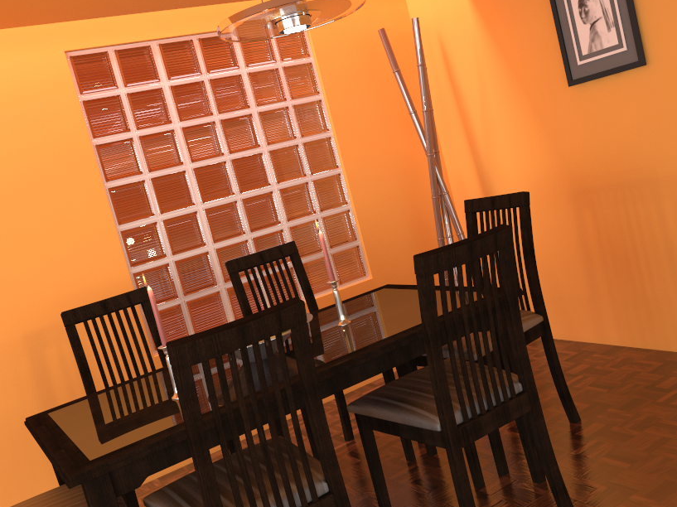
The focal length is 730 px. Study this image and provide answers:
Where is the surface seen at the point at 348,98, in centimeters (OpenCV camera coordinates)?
(5, -73, 346)

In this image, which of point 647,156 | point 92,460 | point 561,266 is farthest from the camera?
point 561,266

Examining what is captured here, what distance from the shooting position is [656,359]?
283 centimetres

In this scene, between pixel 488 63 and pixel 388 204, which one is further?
pixel 388 204

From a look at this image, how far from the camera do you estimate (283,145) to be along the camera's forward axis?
3.32 m

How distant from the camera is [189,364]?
53.3 inches

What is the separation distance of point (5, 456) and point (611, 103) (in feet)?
8.58

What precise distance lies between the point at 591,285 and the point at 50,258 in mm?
2198

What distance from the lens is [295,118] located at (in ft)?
11.0

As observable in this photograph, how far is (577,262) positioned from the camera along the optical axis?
3161 mm

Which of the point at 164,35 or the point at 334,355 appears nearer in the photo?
the point at 334,355

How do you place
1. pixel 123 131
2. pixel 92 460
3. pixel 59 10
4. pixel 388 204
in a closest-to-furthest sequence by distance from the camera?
pixel 92 460, pixel 59 10, pixel 123 131, pixel 388 204

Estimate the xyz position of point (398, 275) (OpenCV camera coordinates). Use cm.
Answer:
(29, 11, 358)

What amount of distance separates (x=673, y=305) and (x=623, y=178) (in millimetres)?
525

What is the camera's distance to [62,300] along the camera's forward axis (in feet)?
9.27

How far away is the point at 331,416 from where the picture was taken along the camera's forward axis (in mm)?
3172

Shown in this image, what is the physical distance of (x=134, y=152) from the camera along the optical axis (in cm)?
299

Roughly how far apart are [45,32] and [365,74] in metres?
1.43

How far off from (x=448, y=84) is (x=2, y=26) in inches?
79.0

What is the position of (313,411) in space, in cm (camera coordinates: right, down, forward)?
(-5, 32, 152)

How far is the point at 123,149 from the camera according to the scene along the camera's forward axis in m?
2.96

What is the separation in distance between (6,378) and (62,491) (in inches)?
40.0

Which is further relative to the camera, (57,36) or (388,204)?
(388,204)
